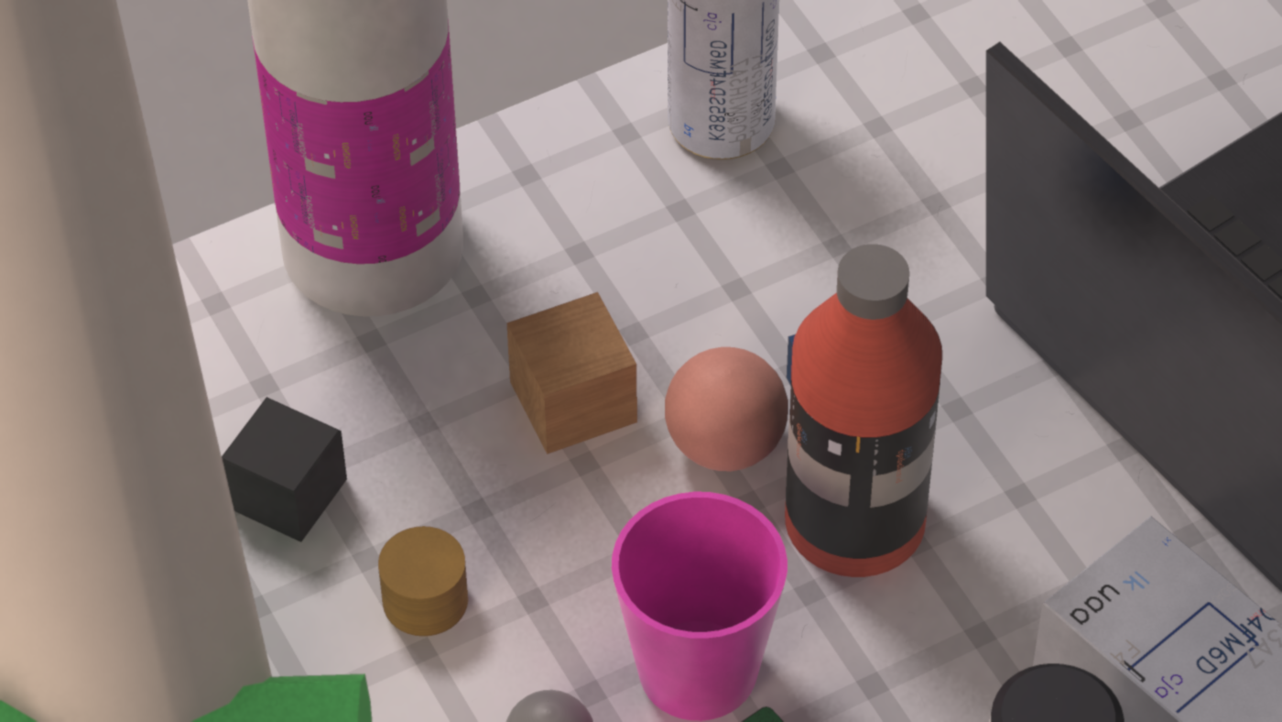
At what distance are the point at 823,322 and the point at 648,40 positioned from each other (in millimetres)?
1545

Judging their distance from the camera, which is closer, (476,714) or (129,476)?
(129,476)

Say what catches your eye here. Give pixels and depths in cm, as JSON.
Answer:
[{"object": "ball", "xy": [726, 409], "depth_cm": 162.8}, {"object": "bottle", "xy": [863, 420], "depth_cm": 153.8}]

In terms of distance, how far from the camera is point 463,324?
172.2 cm

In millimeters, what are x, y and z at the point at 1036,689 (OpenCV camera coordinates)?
(157, 131, 1442)

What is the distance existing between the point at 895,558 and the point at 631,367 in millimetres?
148

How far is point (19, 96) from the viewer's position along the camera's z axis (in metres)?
0.981

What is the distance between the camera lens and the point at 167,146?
2989 millimetres

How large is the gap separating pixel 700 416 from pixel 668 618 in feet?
0.306

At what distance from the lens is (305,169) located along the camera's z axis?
1648 mm

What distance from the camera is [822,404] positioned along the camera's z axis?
154.1cm

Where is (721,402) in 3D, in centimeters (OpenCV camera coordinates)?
(3.6, 1.9, 162.8)

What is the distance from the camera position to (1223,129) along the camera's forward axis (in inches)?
70.58

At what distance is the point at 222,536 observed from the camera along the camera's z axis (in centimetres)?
98.4

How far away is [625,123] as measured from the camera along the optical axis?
5.896 feet

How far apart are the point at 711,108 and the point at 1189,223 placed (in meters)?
0.317

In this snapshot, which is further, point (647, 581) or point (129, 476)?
point (647, 581)
